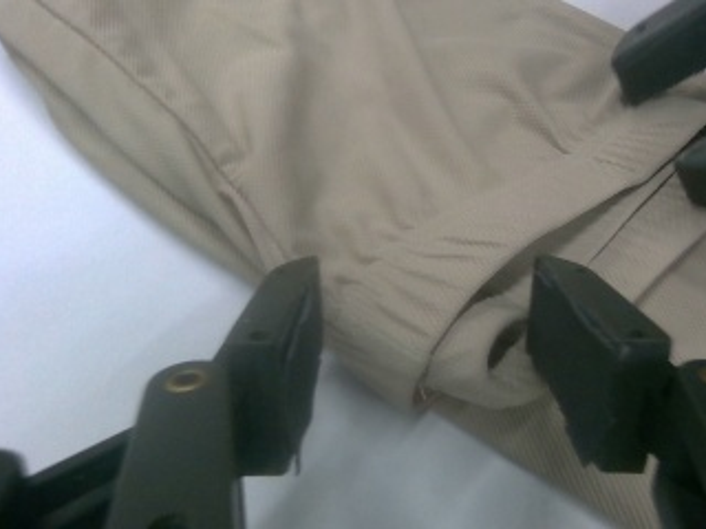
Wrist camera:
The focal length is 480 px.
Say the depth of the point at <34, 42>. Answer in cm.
The point at <34, 42> sits about 14.5 cm away.

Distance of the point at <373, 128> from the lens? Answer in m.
Approximately 0.140 m.

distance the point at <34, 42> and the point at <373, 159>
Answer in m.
Roughly 0.107 m.

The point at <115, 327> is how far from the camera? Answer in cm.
It's about 12.9 cm away.

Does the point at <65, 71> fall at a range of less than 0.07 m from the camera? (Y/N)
N.

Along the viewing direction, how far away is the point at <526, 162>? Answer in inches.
5.3 in, roughly.

